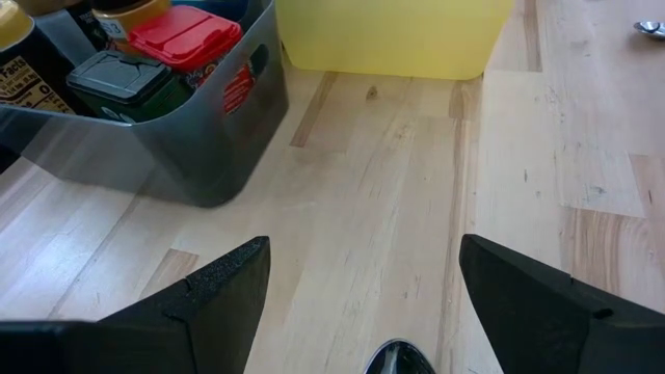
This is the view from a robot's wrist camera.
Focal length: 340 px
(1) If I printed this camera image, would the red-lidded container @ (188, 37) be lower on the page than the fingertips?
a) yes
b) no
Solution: b) no
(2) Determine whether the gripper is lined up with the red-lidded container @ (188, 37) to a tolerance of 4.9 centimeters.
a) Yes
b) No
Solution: b) No
